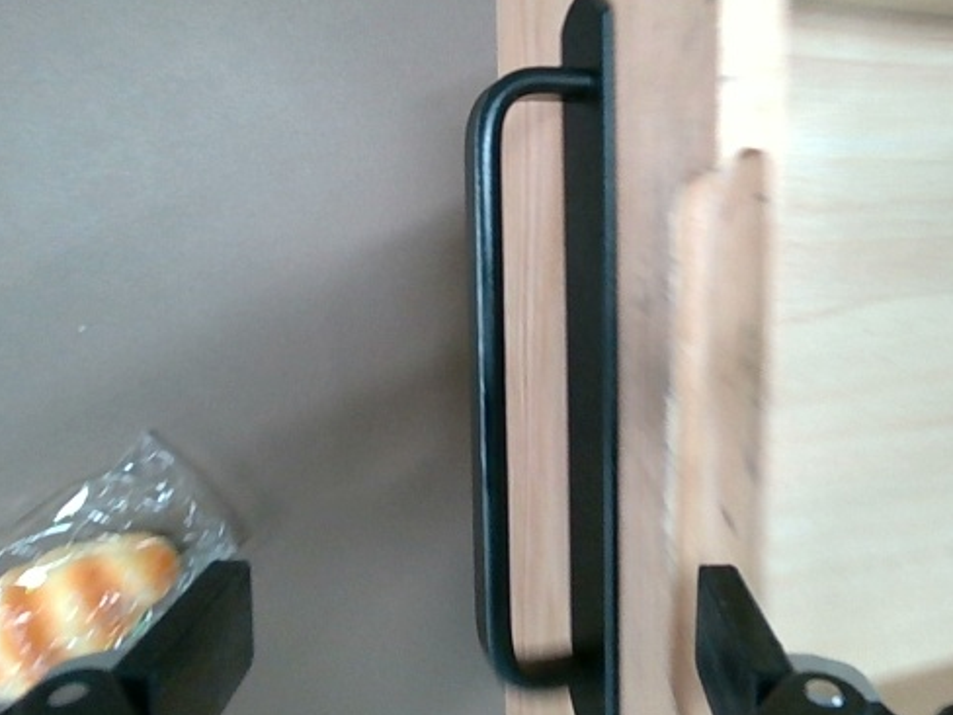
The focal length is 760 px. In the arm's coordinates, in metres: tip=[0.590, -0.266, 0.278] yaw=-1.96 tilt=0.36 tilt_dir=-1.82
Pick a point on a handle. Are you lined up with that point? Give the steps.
Handle: pixel (487, 403)
Where the gripper would land: (329, 338)
Gap right in the picture ≈ 0.011 m
Gap up in the picture ≈ 0.023 m (measured parallel to the ground, though from here the point appears below the landing spot)
Picture right, in the arm's axes = (cos(yaw), sin(yaw)) = (cos(-1.96), sin(-1.96)) = (-0.379, -0.925)
Picture up, in the arm's axes = (-sin(yaw), cos(yaw)) = (0.925, -0.379)
Move = gap right * picture right + gap up * picture up = 0.011 * (-0.379, -0.925) + 0.023 * (0.925, -0.379) = (0.017, -0.019) m
Target = tip + move = (0.590, -0.266) + (0.017, -0.019) = (0.607, -0.285) m
Distance to move = sqrt(0.017^2 + (-0.019)^2) = 0.025 m
Lined up (within 0.02 m)? 0.025 >= 0.02, so no
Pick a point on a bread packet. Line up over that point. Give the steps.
Bread packet: pixel (32, 588)
Where the gripper would land: (329, 338)
Gap right in the picture ≈ -0.148 m
Gap up in the picture ≈ -0.111 m
Picture right, in the arm's axes = (cos(yaw), sin(yaw)) = (cos(-1.96), sin(-1.96)) = (-0.379, -0.925)
Picture up, in the arm's axes = (-sin(yaw), cos(yaw)) = (0.925, -0.379)
Move = gap right * picture right + gap up * picture up = -0.148 * (-0.379, -0.925) + (-0.111) * (0.925, -0.379) = (-0.047, 0.179) m
Target = tip + move = (0.590, -0.266) + (-0.047, 0.179) = (0.543, -0.087) m
Distance to move = sqrt((-0.047)^2 + 0.179^2) = 0.185 m
Lined up before the move (within 0.02 m)? 0.185 >= 0.02, so no
